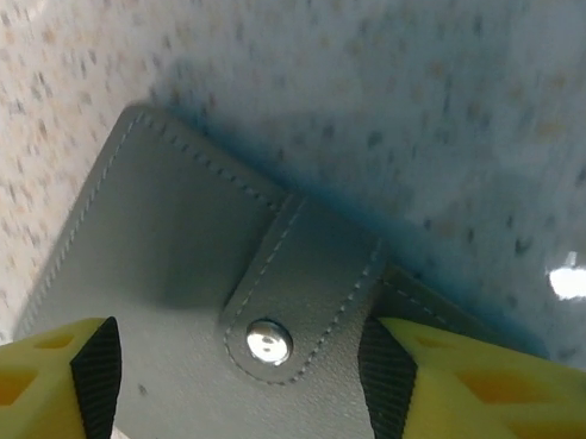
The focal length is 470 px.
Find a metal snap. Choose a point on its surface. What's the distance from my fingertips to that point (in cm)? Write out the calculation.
Where the fingertips would meet: pixel (240, 340), depth ≈ 9.3 cm
Metal snap: pixel (268, 343), depth ≈ 9.5 cm
Forward = object depth - fingertip depth = 9.5 - 9.3 = 0.2 cm
Right of the fingertips ≈ 0.6 cm
Down from the fingertips ≈ 0.1 cm
Distance = √(forward² + right² + down²) = √(0.2² + 0.6² + 0.1²) = 0.6 cm
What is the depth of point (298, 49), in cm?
9.4
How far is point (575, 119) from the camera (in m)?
0.081
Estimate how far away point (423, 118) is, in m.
0.090
